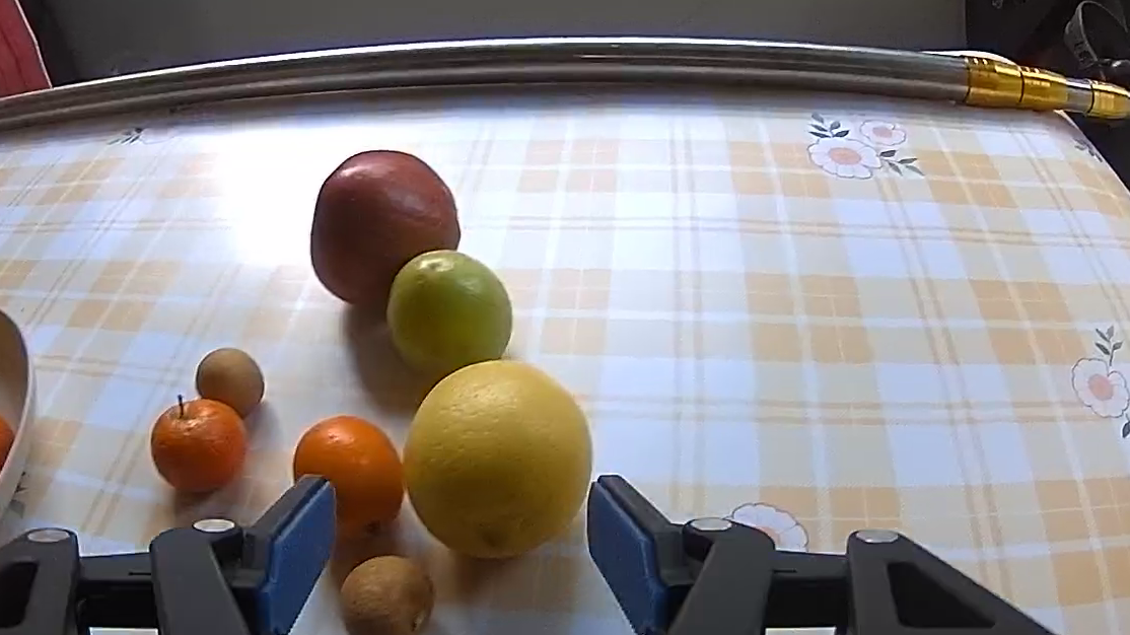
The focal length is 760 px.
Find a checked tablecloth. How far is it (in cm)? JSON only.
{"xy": [816, 345], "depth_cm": 26.7}
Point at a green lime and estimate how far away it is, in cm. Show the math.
Position in the image: (450, 312)
Edge pixels: (389, 329), (506, 292)
Size in pixels = √((506 - 389)² + (329 - 292)²) = 123 px
True size ≈ 4.4 cm
Depth = focal length × true size / size in pixels = 760 × 4.4 / 123 = 27.2 cm
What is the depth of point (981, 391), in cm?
23.5
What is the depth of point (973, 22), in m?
1.013
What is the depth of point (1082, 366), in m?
0.229
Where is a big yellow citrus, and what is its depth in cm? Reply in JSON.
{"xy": [498, 457], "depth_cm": 20.0}
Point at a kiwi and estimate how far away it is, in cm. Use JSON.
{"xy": [386, 605], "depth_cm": 20.0}
